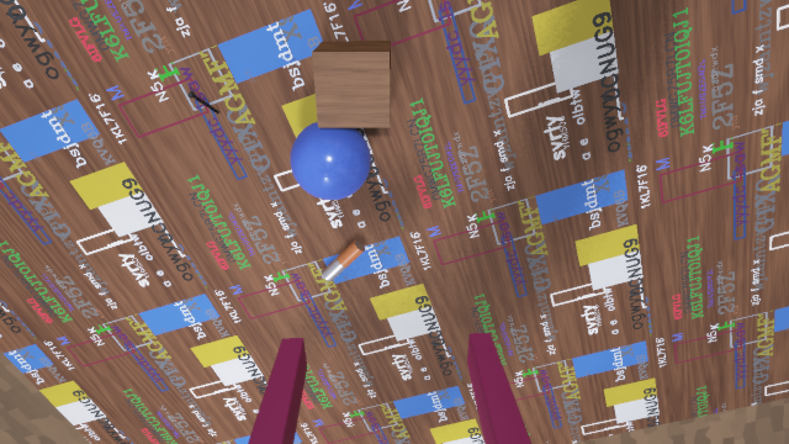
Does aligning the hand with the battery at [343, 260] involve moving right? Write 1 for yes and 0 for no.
0
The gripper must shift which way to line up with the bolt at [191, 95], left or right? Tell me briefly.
The bolt at [191, 95] is positioned to the gripper's left.
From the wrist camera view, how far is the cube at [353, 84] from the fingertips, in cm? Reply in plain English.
Straight-line range from the fingertips to the cube at [353, 84]: 25.5 centimeters.
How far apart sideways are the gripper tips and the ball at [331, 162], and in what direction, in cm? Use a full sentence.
The side-to-side move that centers the gripper on the ball at [331, 162] is 4.0 centimeters left.
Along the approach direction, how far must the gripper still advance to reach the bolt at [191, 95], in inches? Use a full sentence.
Along the tool axis, the bolt at [191, 95] sits beyond the tool tip by 12.1 inches.
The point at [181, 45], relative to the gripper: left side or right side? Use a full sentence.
Compared with the jaws, the point at [181, 45] is off to the left.
